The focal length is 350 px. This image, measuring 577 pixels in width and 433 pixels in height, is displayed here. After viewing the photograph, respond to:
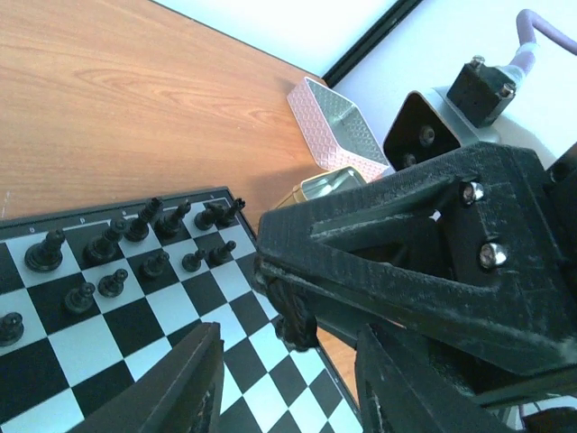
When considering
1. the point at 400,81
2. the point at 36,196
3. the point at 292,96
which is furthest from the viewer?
the point at 400,81

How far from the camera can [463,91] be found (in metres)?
0.149

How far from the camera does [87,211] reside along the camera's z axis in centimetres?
25.1

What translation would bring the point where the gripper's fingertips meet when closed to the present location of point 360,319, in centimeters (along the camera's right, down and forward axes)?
(2.3, -0.2, 1.9)

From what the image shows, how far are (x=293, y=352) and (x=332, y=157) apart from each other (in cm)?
34.2

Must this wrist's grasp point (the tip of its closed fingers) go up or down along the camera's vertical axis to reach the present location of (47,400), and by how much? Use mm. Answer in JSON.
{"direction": "down", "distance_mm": 61}

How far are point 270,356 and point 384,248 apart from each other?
197mm

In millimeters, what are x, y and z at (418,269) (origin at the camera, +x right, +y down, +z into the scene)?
(49, 19, 130)

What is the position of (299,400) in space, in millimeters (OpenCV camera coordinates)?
(12, 151, 290)

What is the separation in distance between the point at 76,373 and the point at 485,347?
209mm

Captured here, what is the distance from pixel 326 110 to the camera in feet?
2.375

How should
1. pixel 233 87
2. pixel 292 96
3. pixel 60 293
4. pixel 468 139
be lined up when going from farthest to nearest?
pixel 292 96
pixel 233 87
pixel 60 293
pixel 468 139

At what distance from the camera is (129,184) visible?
31.1 cm

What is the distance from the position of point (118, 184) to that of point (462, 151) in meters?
0.280

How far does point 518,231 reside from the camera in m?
0.089

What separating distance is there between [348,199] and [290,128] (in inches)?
20.01

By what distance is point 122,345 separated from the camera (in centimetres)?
22.1

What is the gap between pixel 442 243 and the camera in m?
0.133

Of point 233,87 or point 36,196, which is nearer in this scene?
point 36,196

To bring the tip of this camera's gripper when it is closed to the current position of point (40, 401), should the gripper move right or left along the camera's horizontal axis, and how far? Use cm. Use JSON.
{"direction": "left", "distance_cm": 12.8}

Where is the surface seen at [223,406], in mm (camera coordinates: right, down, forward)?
(-43, 131, 243)

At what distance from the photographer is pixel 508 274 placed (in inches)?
3.31

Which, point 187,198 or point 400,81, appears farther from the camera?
point 400,81

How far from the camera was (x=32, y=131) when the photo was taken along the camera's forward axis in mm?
276

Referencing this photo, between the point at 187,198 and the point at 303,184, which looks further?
the point at 303,184

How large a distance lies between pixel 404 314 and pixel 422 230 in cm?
5.7

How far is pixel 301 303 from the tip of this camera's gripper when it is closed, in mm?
13
